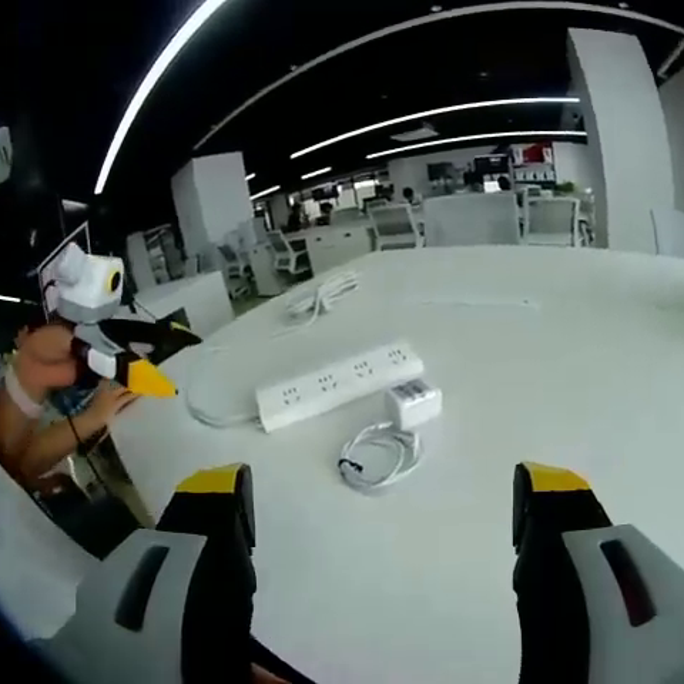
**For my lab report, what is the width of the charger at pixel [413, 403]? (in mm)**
I'd put it at 50mm.

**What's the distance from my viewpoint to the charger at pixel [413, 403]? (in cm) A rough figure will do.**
It's 28cm away.

